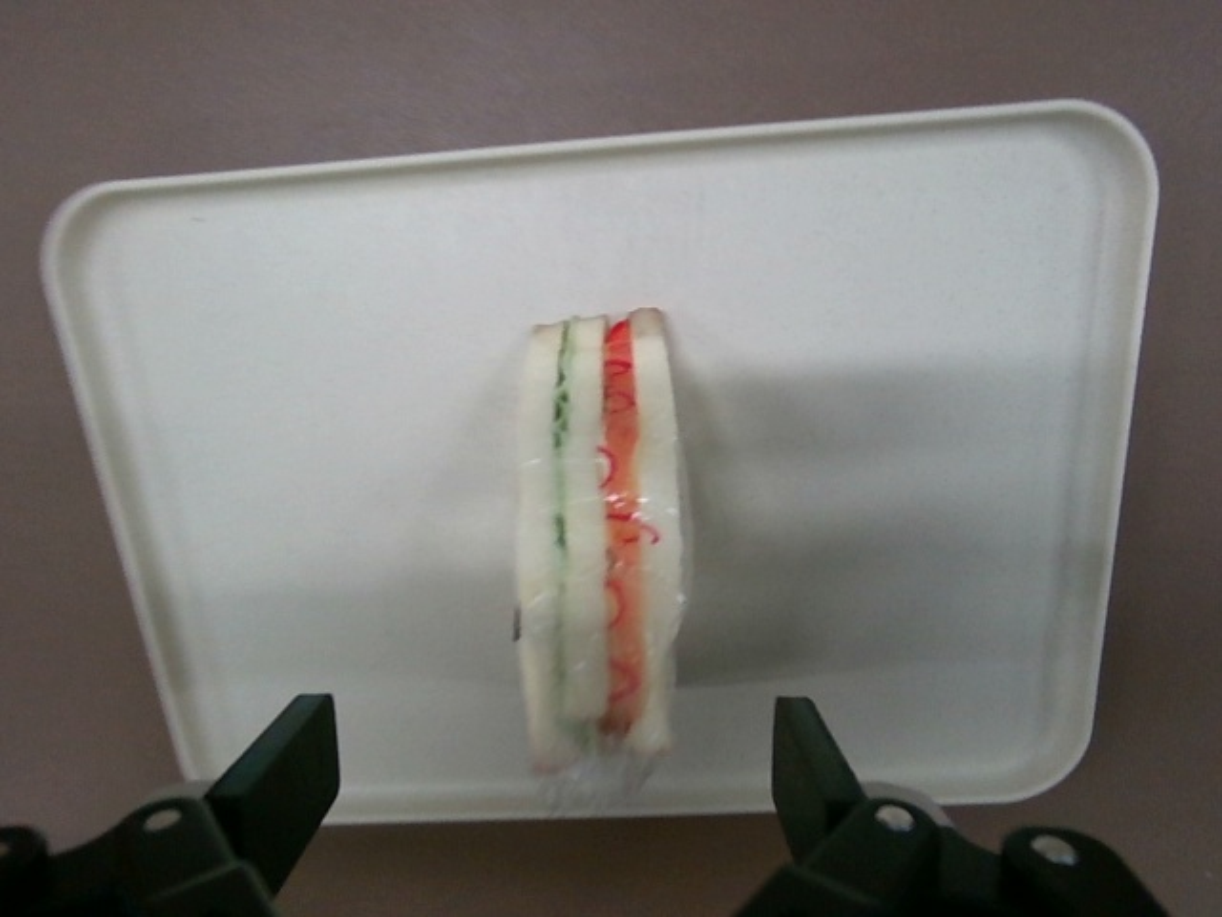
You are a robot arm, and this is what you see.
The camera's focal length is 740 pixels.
Which horizontal direction does the sandwich at [596, 545] take toward the tray at [289, 383] in this image, right or left? left
Is the sandwich at [596, 545] skinnier than 20 mm? Reply YES or NO. NO
Taking the sandwich at [596, 545] as the starting point, is the tray at [289, 383] up or down in the frame? up
